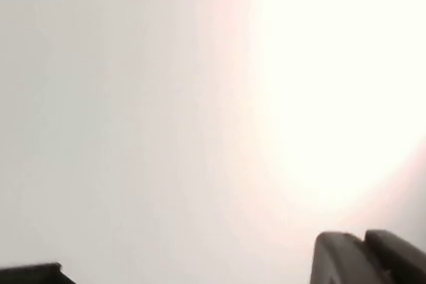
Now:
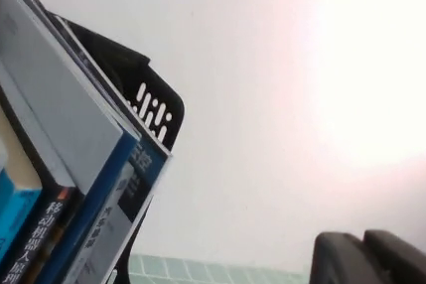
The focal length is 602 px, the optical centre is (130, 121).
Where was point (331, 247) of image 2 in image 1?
on the gripper
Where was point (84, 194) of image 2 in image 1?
out of view
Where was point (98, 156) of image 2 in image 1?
out of view
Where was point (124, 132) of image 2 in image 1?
out of view
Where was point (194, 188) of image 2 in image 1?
out of view
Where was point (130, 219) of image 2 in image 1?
out of view
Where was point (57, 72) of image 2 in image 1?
out of view
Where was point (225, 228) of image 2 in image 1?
out of view
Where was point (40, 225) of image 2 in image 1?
out of view
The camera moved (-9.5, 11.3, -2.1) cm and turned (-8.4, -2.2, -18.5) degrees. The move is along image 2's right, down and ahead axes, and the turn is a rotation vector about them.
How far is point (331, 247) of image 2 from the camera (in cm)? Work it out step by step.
Same point in image 1: it moves with the camera, so can't triangulate
Depth by eye ≈ 10.6 cm
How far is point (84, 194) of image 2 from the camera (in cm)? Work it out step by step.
Same point in image 1: out of view, so can't triangulate
Depth by eye ≈ 36.6 cm
